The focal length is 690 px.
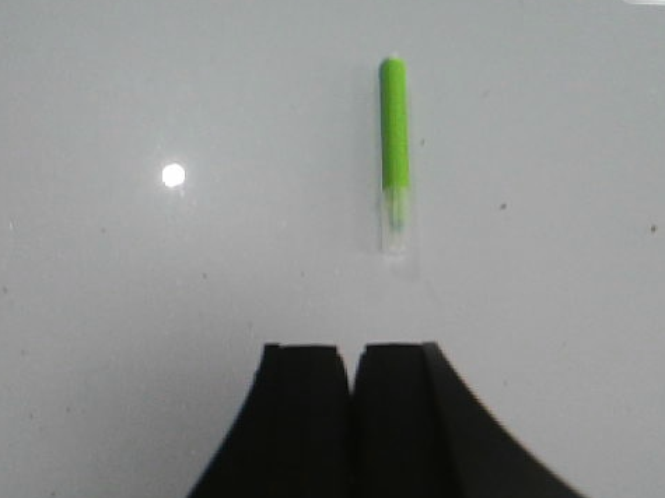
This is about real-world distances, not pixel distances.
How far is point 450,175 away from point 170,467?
0.698 ft

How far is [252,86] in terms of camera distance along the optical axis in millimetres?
421

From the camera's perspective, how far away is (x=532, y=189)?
0.390 meters

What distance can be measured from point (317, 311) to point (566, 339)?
127 millimetres

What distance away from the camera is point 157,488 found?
1.063 feet

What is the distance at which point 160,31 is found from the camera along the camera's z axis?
0.440m

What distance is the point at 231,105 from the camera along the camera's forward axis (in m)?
0.415

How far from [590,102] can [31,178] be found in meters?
0.332

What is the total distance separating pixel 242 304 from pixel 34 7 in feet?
0.832

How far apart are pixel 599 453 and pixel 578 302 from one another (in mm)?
75

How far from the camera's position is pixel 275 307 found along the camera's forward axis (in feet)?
1.183

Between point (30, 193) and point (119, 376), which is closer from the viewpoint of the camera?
point (119, 376)

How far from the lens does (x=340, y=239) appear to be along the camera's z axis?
377mm

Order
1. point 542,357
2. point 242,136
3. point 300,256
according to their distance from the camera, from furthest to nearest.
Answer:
point 242,136 > point 300,256 > point 542,357

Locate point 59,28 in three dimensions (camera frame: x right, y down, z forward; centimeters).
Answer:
(-17.5, -14.2, 44.1)

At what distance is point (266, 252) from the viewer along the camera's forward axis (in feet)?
1.226

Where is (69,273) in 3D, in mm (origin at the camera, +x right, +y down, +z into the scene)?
(-139, 13, 369)

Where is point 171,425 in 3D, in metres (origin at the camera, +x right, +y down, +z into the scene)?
(-0.076, 0.084, 0.335)

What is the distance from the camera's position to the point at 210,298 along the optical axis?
1.189 feet

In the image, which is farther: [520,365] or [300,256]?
[300,256]

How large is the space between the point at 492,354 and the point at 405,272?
0.061m

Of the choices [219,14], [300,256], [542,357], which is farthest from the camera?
[219,14]

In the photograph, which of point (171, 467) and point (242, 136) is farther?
point (242, 136)
